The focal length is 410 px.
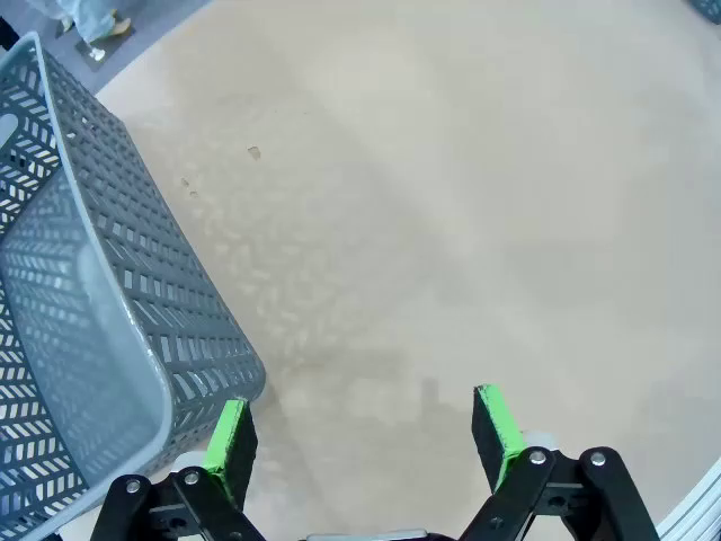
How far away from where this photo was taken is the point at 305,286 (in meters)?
0.258

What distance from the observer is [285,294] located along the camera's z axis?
25.9 cm

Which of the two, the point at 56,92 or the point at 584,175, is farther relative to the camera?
the point at 584,175

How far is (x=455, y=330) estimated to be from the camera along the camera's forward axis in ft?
0.794

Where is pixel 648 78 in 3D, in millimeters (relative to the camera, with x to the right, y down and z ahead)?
(241, -162, 251)

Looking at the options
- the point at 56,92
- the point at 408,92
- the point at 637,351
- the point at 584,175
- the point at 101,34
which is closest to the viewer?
the point at 56,92

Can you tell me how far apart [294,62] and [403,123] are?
10.5 cm

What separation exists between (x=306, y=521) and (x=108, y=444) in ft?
0.540

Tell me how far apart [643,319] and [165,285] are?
292mm

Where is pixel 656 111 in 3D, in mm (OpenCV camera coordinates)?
(238, -129, 246)

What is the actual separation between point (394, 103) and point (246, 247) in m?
0.145

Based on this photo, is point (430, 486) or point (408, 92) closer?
point (430, 486)

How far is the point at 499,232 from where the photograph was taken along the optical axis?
0.248 metres

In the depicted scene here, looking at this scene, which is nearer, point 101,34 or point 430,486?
point 430,486

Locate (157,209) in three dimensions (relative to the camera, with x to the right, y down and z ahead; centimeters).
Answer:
(-14.1, -4.4, 25.9)

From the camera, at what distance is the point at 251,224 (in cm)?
27.0

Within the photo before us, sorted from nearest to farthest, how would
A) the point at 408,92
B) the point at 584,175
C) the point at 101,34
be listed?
the point at 584,175 → the point at 408,92 → the point at 101,34

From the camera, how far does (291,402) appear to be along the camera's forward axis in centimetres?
24.8

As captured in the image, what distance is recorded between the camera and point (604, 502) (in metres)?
0.070

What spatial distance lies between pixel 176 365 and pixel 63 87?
0.207m

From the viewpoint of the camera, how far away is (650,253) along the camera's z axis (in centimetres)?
23.2

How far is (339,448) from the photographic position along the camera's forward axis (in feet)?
0.785

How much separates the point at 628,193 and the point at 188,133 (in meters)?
0.333
